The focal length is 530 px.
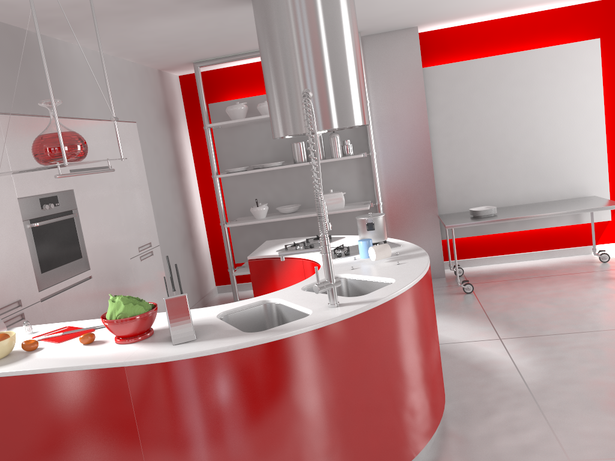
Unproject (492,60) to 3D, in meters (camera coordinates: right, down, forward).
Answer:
(1.85, -1.70, 5.33)

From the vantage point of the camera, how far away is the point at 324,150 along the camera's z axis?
5.30 m

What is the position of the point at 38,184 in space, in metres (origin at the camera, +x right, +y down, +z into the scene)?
(-1.75, -0.30, 3.46)

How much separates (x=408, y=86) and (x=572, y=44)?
1620 mm

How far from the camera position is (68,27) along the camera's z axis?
142 inches

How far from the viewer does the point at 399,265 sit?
9.26 feet

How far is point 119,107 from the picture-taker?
4659 millimetres

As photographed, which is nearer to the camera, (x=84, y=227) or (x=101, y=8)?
(x=101, y=8)

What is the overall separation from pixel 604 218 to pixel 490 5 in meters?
2.43

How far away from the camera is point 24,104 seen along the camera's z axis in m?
3.42

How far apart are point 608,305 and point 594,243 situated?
4.42 feet

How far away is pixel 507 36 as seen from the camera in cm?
555

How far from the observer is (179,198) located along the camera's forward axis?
572 cm

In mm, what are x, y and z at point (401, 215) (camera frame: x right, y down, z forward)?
(997, -156, 5649)

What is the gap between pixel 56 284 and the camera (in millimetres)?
3521

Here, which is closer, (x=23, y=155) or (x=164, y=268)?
(x=23, y=155)

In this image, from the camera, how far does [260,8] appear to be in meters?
3.23

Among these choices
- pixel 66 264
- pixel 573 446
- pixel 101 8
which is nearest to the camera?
pixel 573 446

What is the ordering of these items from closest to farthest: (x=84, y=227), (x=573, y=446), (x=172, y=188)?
(x=573, y=446)
(x=84, y=227)
(x=172, y=188)

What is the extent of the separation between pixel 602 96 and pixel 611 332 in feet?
8.76

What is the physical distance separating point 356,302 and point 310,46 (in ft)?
5.38

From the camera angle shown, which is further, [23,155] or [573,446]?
[23,155]

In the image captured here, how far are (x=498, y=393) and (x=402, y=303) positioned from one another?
118 centimetres
